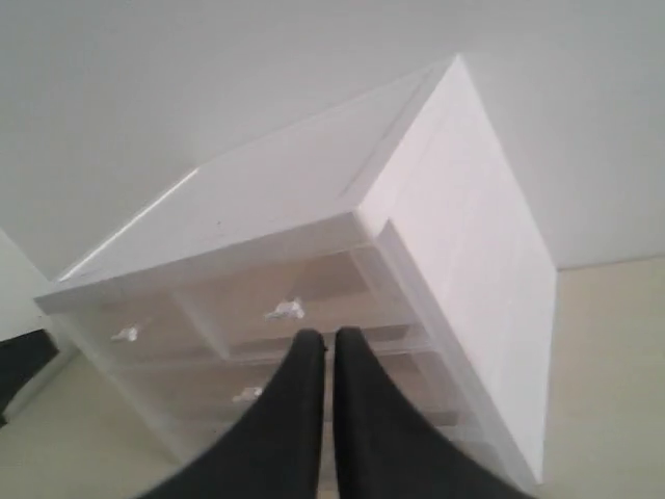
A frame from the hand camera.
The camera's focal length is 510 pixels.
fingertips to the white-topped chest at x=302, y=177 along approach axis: 23 cm
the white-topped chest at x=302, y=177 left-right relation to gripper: left
